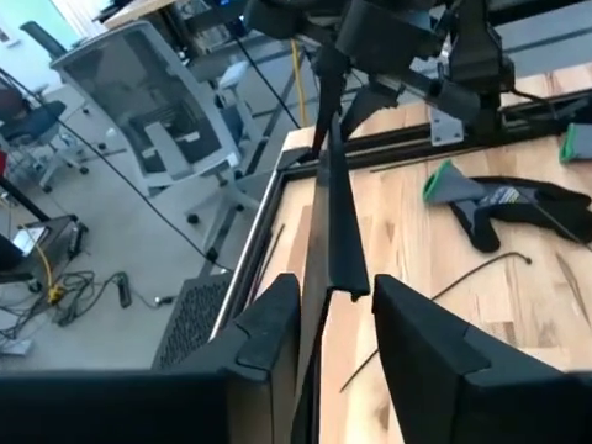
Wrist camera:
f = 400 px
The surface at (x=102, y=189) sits 331.4 centimeters from the camera.
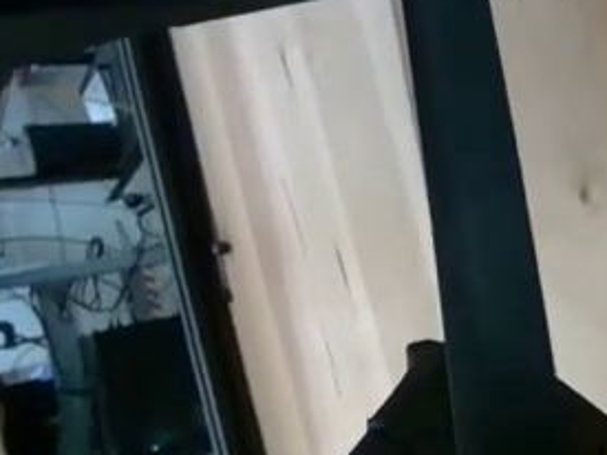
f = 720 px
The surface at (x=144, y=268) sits 281.1 centimeters from the camera.
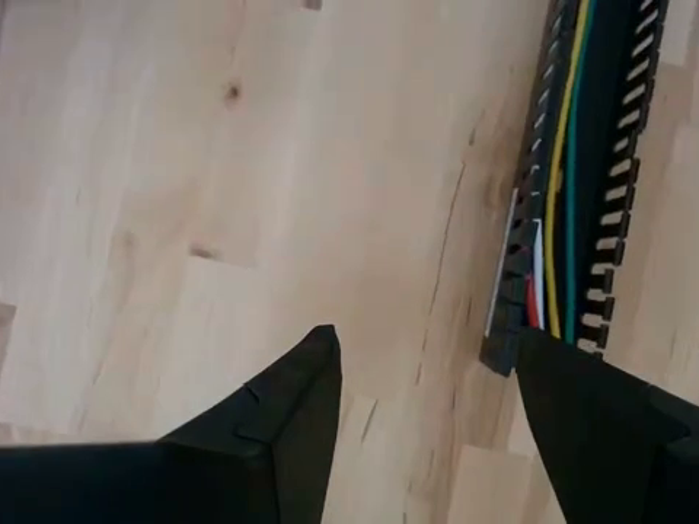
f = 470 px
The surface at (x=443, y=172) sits 27.5 centimeters from the camera.
